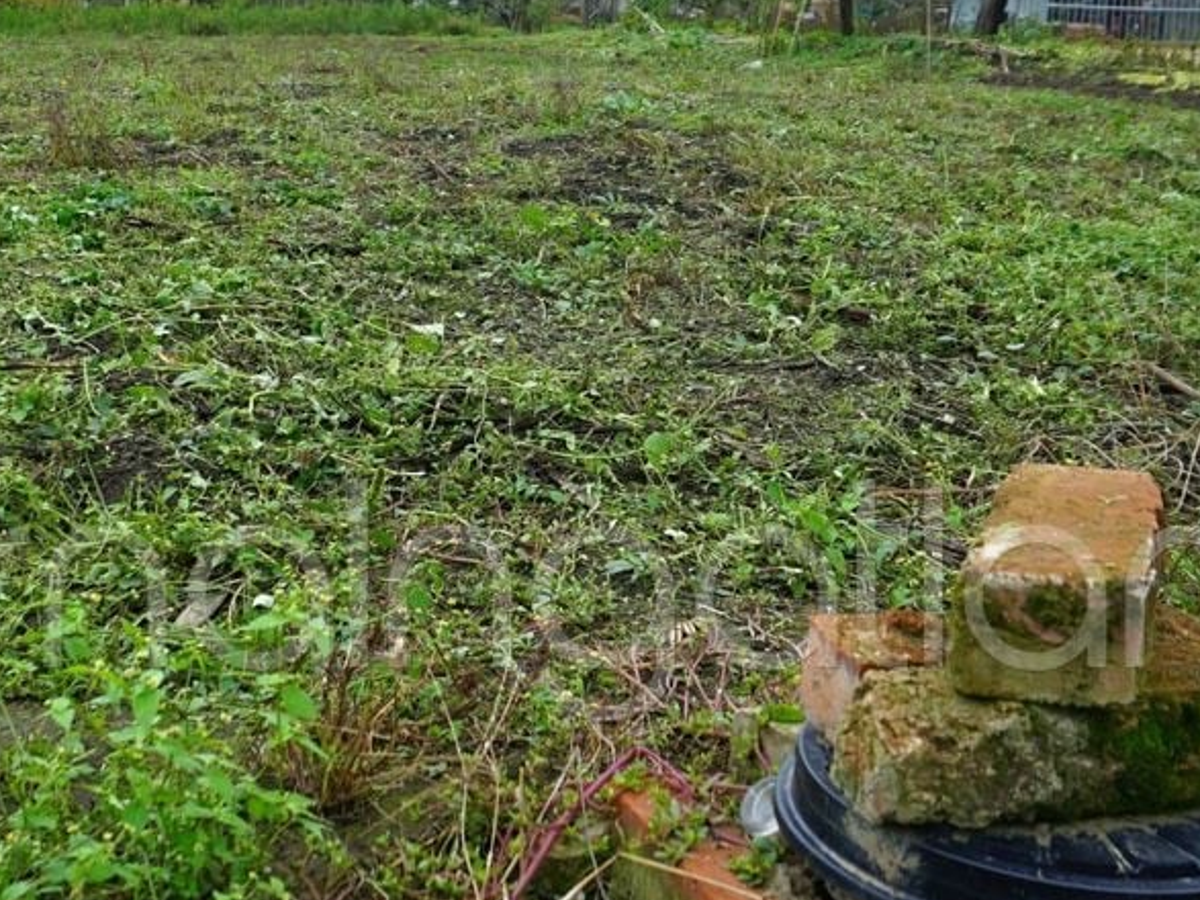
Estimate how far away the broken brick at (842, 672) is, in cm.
137.6
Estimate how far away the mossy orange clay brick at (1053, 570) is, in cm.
119.4
